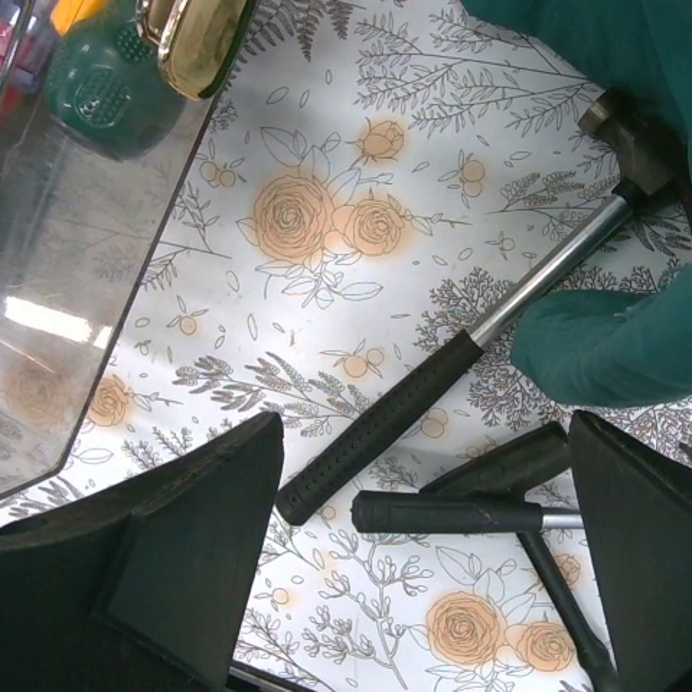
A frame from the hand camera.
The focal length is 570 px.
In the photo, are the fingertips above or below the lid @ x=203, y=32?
Below.
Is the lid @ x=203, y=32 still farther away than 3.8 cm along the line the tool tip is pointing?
Yes.
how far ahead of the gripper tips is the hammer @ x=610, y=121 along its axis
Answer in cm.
~14 cm.
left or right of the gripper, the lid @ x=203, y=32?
Left.
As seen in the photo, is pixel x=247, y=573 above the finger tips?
No.
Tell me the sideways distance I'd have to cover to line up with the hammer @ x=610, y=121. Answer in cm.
Right: 8 cm.
